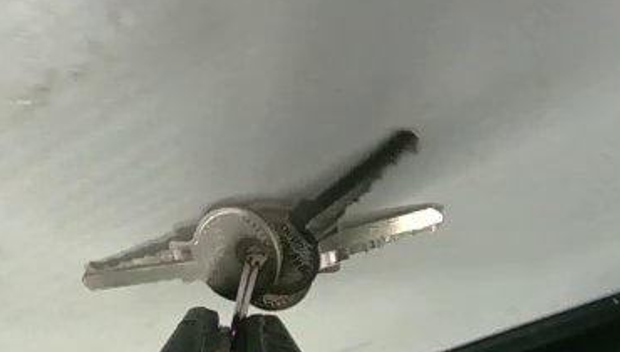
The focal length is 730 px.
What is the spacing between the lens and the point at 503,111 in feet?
0.44

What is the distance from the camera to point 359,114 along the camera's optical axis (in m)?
0.13

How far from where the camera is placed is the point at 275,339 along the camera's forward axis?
11.9 centimetres

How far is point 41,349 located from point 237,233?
0.223 feet

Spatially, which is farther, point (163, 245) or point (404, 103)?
point (163, 245)

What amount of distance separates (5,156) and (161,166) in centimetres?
2.8

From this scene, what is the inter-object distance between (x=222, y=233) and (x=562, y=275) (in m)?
0.08

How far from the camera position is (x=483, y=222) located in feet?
0.51

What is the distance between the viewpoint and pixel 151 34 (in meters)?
0.12

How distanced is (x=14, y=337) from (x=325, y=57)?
0.11 meters

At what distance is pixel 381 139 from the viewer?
5.37 inches

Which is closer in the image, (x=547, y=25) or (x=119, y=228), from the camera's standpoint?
(x=547, y=25)

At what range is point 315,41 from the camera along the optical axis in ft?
0.39

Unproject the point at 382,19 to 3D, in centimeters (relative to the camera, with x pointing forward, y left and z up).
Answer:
(11.8, -1.1, 2.4)

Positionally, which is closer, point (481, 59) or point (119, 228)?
point (481, 59)

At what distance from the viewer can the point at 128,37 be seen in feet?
0.38

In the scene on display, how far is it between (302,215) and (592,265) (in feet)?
0.23

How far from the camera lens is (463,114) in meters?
0.13

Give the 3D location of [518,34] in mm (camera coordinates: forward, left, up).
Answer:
(123, -33, 23)

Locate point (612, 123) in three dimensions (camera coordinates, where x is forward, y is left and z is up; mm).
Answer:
(139, -55, 9)
